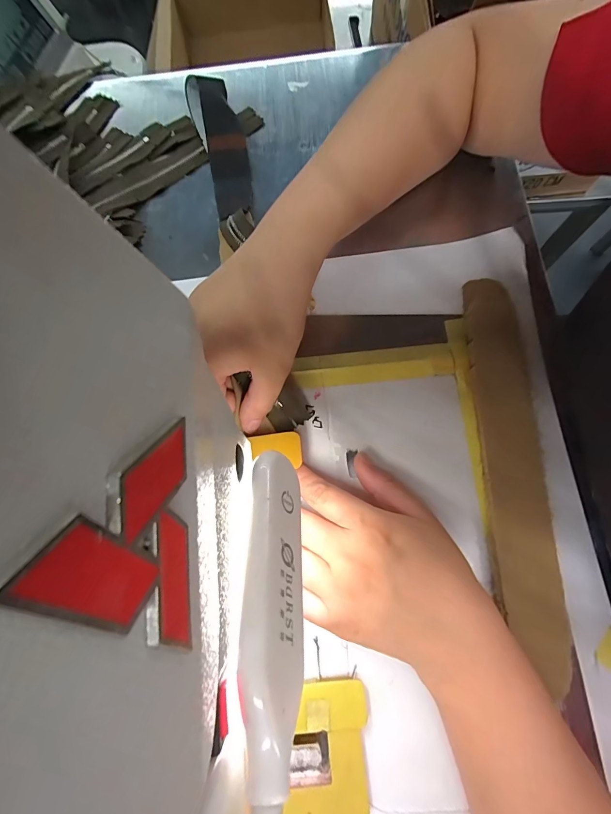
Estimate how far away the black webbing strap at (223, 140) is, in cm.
30.4
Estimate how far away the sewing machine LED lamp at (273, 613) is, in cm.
12.8
